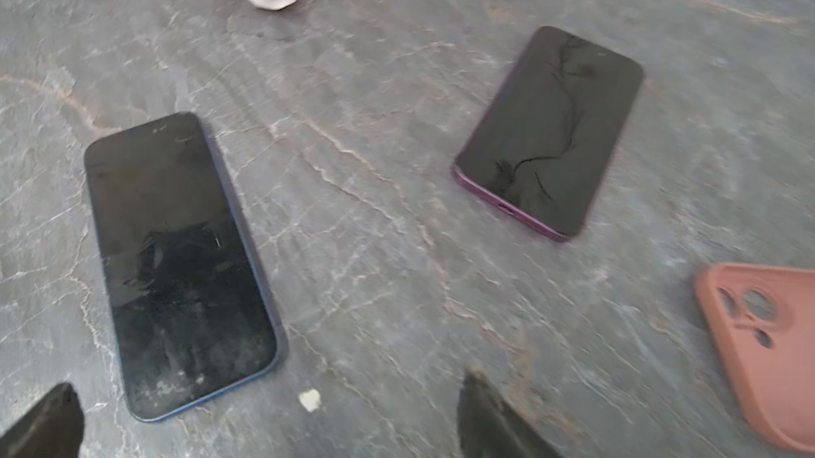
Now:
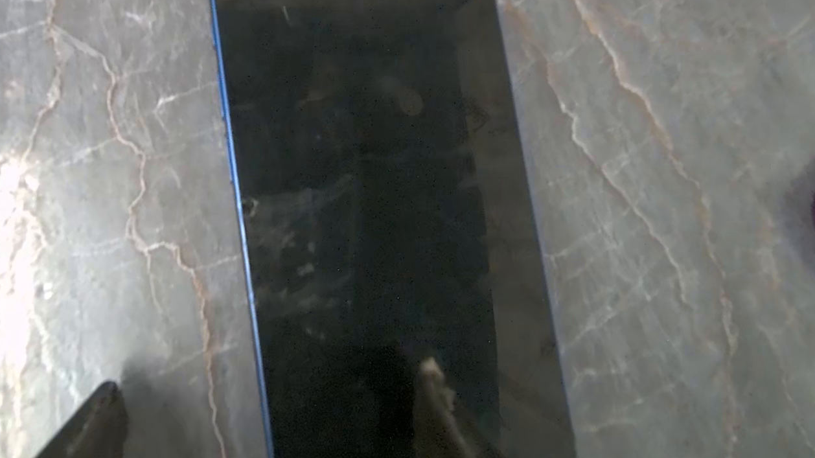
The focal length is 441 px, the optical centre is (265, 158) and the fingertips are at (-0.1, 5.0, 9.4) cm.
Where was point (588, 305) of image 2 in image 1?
[351, 246]
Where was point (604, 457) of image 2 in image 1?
[379, 314]
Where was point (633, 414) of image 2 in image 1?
[389, 290]
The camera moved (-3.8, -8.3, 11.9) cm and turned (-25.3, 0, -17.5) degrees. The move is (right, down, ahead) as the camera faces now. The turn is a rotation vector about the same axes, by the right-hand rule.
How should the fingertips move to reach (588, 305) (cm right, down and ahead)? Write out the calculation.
Match in image 1: (351, 246)
Lens distortion: small
Corrected for the turn = (351, 246) rotated by (25.3, 0, 17.5) degrees = (350, 73)
Disparity in x = 350 - 588 = -238 px
Pixels from centre = 350 - 265 = 85 px
Depth = (focal length * move right - pixels from centre * move ahead) / disparity = (441 * (-3.8) - 85 * 11.9) / (-238) = (-1675.8 - 1011.5) / (-238) = -2687.3 / (-238) = 11.3 cm
Right of the camera ≈ 8.3 cm
Down from the camera ≈ 3.6 cm
Offset = (right, down, depth) - fingertips = (8.3, 3.6, 11.3) - (-0.1, 5.0, 9.4) = (8.4, -1.4, 1.9) cm
Between the fingers? no
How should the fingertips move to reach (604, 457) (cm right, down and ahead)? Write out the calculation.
Match in image 1: (379, 314)
Lens distortion: small
Corrected for the turn = (379, 314) rotated by (25.3, 0, 17.5) degrees = (351, 141)
Disparity in y = 141 - 457 = -316 px
Pixels from centre = 141 - 158 = -17 px
Depth = (focal length * move down - pixels from centre * move ahead) / disparity = (441 * (-8.3) - (-17) * 11.9) / (-316) = (-3660.3 - (-202.3)) / (-316) = -3458 / (-316) = 10.9 cm
Right of the camera ≈ 8.4 cm
Down from the camera ≈ 7.0 cm
Offset = (right, down, depth) - fingertips = (8.4, 7.0, 10.9) - (-0.1, 5.0, 9.4) = (8.5, 2.0, 1.5) cm
Between the fingers? no
